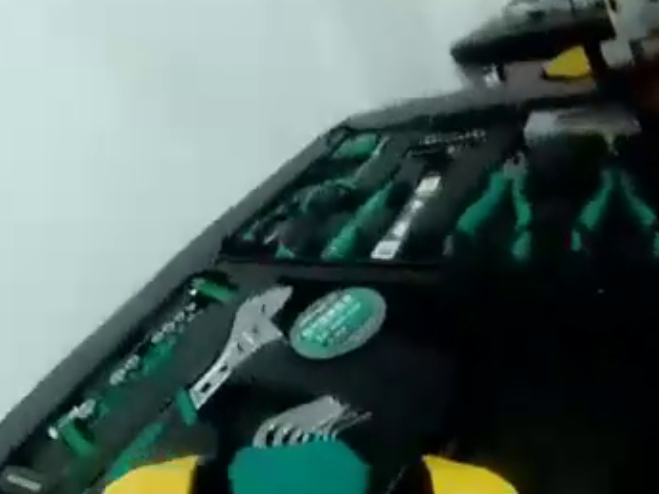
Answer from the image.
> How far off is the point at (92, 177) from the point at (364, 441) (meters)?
In the real scene, the point at (364, 441) and the point at (92, 177) are separated by 0.479 m, point to point.
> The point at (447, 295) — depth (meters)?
From where the picture was taken, the point at (447, 295) is about 0.199 m away.
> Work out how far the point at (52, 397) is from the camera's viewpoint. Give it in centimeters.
Relative to the camera, the point at (52, 397) sits at a depth of 33.1 cm.
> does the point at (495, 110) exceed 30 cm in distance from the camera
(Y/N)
Y.
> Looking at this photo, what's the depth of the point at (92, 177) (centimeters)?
Measured from the camera, the point at (92, 177) is 45.7 cm away.
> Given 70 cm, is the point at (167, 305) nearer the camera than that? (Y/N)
Y.
